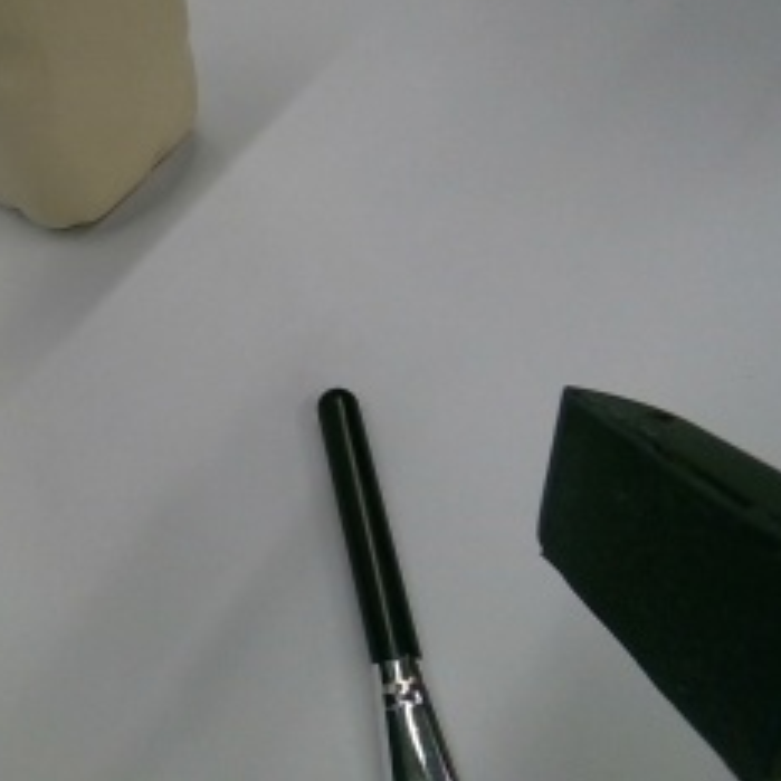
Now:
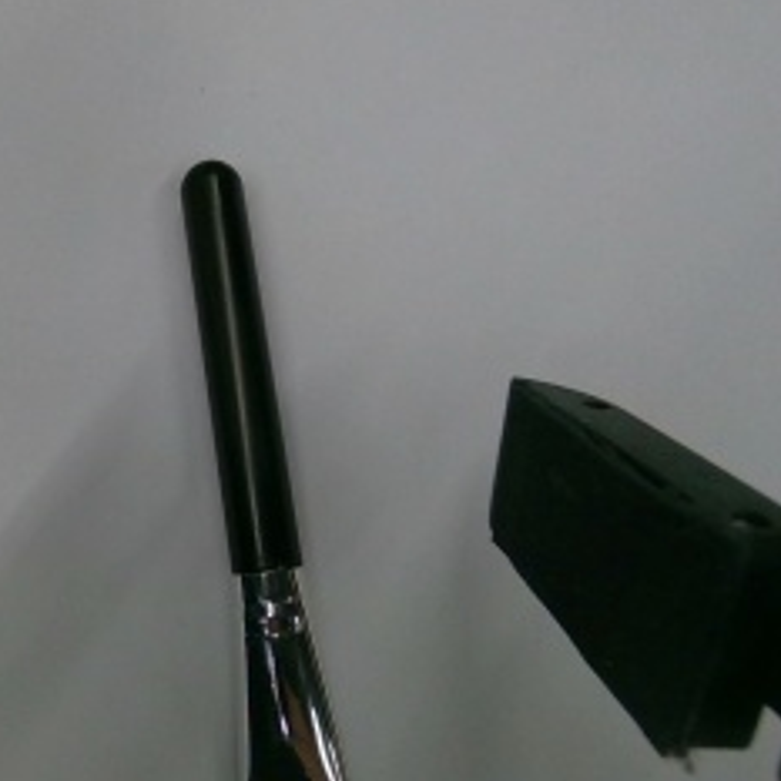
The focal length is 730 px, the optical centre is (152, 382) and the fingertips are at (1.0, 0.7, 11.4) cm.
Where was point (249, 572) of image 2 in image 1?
[384, 660]
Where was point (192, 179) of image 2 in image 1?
[324, 400]
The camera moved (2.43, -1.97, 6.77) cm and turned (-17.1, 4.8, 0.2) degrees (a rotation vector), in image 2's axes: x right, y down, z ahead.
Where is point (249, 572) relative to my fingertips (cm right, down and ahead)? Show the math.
Match in image 1: (384, 660)
Lens distortion: small
With the camera's turn undone = (384, 660) rotated by (17.1, -4.8, -0.2) degrees = (306, 426)
Parallax in y = 426 - 572 = -146 px
Pixels from centre = 426 - 382 = 44 px
Depth = (focal length × move down - pixels from centre × move ahead) / parallax = (730 × (-1.97) - 44 × 6.77) / (-146) = (-1438.1 - 297.88) / (-146) = -1735.98 / (-146) = 11.9 cm
Right of the camera = (x - centre x) × depth / focal length = (249 - 152) × 11.9 / 730 = 1.6 cm
Down from the camera = (y - centre y) × depth / focal length = (572 - 382) × 11.9 / 730 = 3.1 cm
From the fingertips = (right, down, depth) - fingertips = (1.6, 3.1, 11.9) - (1.0, 0.7, 11.4) = (0.6, 2.4, 0.5) cm
Between the fingers? no
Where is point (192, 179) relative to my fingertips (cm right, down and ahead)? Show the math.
Match in image 1: (324, 400)
Lens distortion: small
With the camera's turn undone = (324, 400) rotated by (17.1, -4.8, -0.2) degrees = (265, 178)
Parallax in x = 265 - 192 = 73 px
Pixels from centre = 265 - 152 = 113 px
Depth = (focal length × move right - pixels from centre × move ahead) / parallax = (730 × 2.43 - 113 × 6.77) / 73 = (1773.9 - 765.01) / 73 = 1008.89 / 73 = 13.8 cm
Right of the camera = (x - centre x) × depth / focal length = (192 - 152) × 13.8 / 730 = 0.8 cm
Down from the camera = (y - centre y) × depth / focal length = (179 - 382) × 13.8 / 730 = -3.8 cm
From the fingertips = (right, down, depth) - fingertips = (0.8, -3.8, 13.8) - (1.0, 0.7, 11.4) = (-0.2, -4.5, 2.4) cm
Between the fingers? no
